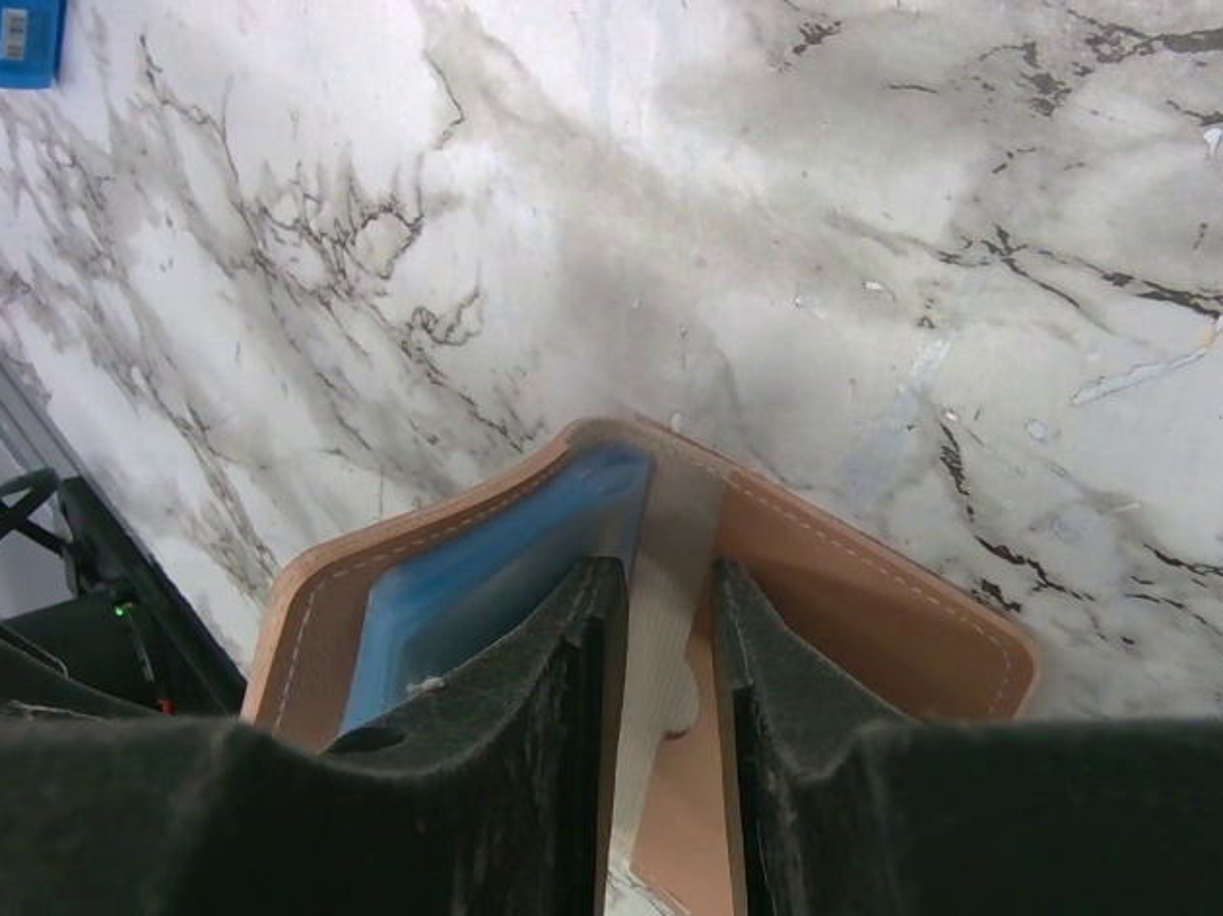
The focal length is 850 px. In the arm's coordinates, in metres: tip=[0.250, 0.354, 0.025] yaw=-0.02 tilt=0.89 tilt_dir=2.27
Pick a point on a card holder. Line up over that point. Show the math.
Card holder: at (928, 649)
Going straight down, the gripper lands at: (702, 561)
Gap right in the picture ≈ 0.044 m
Gap up in the picture ≈ -0.005 m
Picture right, in the arm's axes = (cos(yaw), sin(yaw)) = (cos(-0.02), sin(-0.02)) = (1.000, -0.020)
Picture up, in the arm's axes = (-sin(yaw), cos(yaw)) = (0.020, 1.000)
Move = gap right * picture right + gap up * picture up = 0.044 * (1.000, -0.020) + (-0.005) * (0.020, 1.000) = (0.044, -0.006) m
New position = tip + move = (0.250, 0.354) + (0.044, -0.006) = (0.294, 0.348) m
Length of the move = sqrt(0.044^2 + (-0.006)^2) = 0.044 m
Lined up before the move (within 0.02 m)? 0.044 >= 0.02, so no
